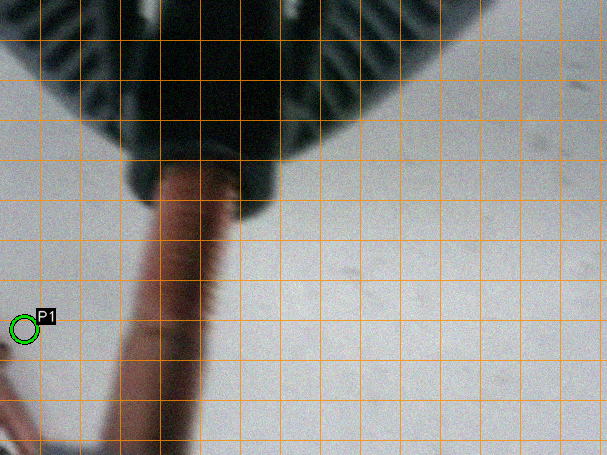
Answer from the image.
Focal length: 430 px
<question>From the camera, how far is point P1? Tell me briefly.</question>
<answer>Roughly 0.229 metres from the viewpoint.</answer>
